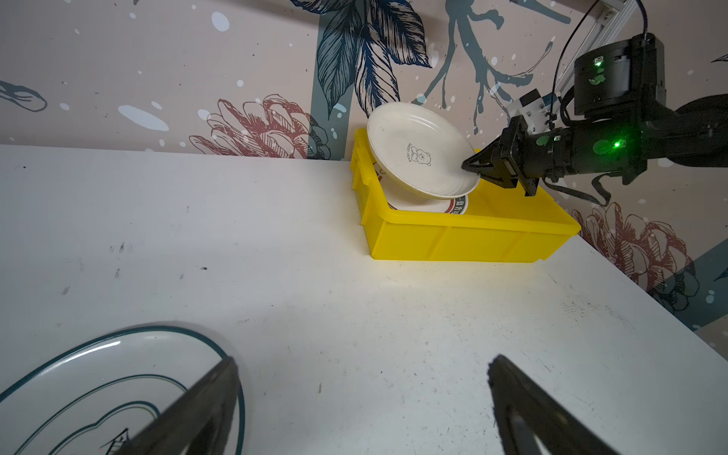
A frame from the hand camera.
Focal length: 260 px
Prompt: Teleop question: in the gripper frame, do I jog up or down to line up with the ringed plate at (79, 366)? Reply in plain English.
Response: For pointing at the ringed plate at (79, 366), the required vertical shift in the end effector's frame is down.

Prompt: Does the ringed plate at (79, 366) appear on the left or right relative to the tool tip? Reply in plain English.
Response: The ringed plate at (79, 366) lies to the gripper's left.

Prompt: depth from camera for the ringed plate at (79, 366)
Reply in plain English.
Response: The z-distance from the camera to the ringed plate at (79, 366) is 21.9 cm.

